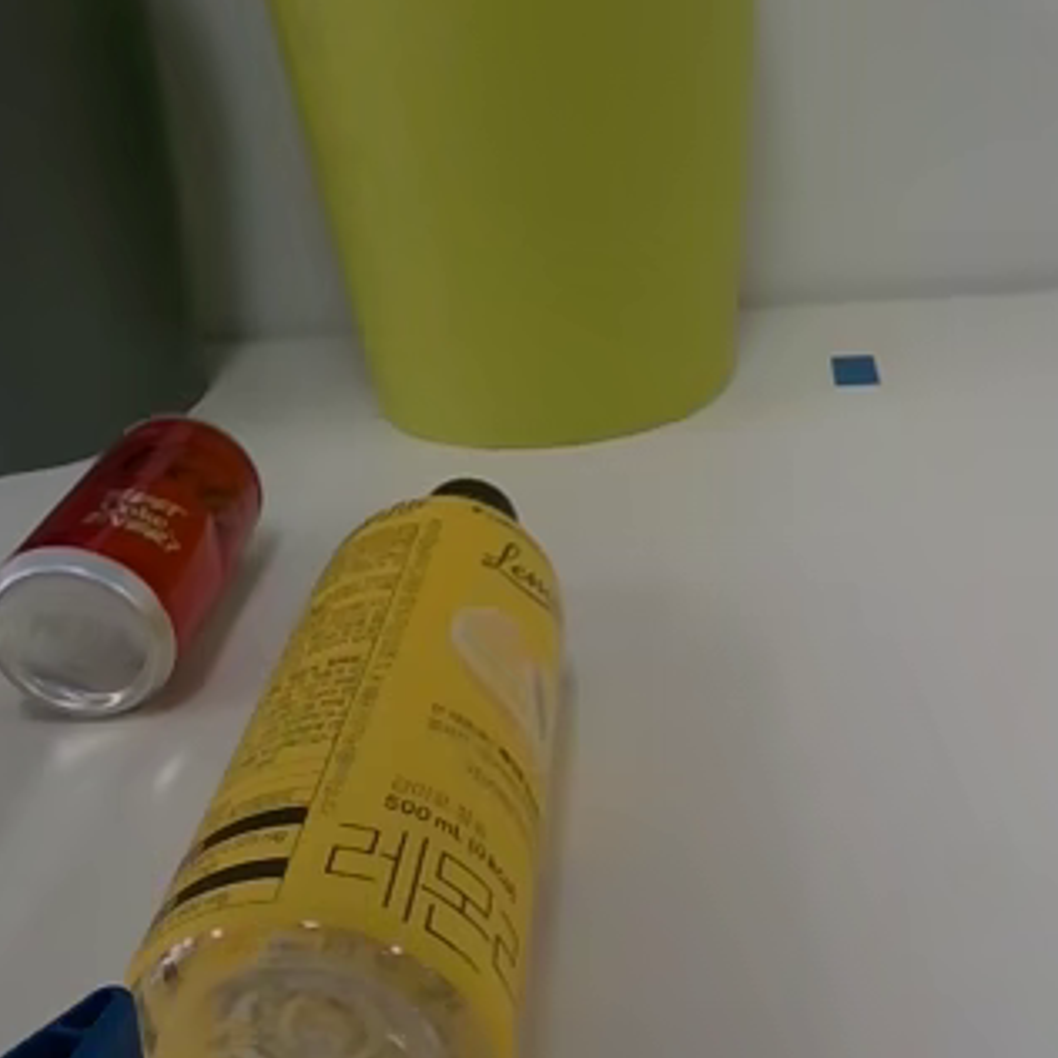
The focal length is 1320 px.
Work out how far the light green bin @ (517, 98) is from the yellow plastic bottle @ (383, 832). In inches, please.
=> Around 12.7 in.
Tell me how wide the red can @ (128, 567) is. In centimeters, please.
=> Around 5.2 cm.
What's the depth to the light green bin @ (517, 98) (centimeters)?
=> Around 45.2 cm.
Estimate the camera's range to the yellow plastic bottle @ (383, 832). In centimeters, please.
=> Around 21.5 cm.
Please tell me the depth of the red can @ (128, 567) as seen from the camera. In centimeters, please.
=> Around 35.5 cm.
